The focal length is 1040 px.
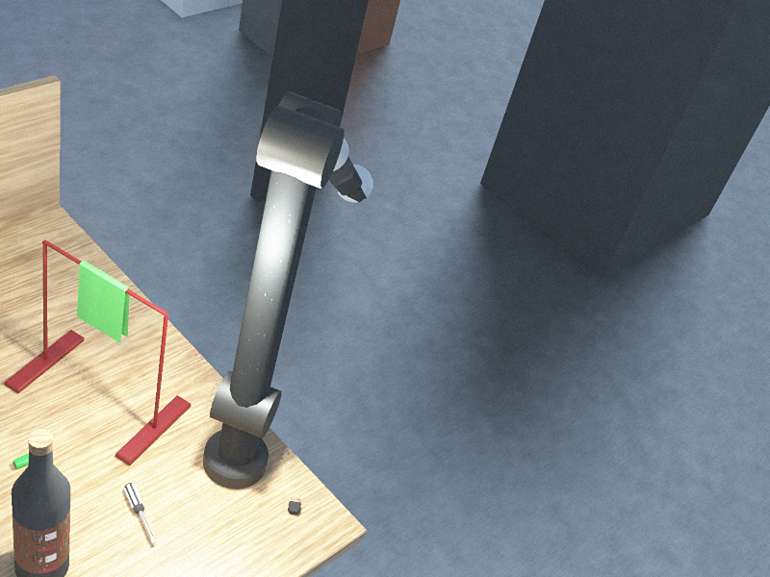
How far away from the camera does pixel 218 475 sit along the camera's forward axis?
166.9 cm

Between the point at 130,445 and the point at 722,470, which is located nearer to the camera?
the point at 130,445

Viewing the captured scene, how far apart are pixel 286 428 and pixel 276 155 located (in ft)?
4.77

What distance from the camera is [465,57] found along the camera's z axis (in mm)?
4193

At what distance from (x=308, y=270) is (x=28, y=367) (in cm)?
138.3

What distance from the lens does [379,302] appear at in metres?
3.04

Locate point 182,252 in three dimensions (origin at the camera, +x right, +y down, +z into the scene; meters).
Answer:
(-0.588, -0.105, 3.018)

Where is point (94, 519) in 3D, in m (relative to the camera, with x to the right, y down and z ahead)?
(-0.444, 0.355, 1.594)

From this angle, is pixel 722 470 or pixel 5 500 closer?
pixel 5 500

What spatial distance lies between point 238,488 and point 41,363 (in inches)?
16.04

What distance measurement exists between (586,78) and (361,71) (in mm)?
1105

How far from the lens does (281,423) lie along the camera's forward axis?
2643mm

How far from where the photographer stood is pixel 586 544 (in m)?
2.58

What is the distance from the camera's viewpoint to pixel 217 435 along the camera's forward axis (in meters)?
1.72

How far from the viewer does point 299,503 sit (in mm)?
1680

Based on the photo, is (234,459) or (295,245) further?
(234,459)

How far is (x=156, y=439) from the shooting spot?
1.72 m
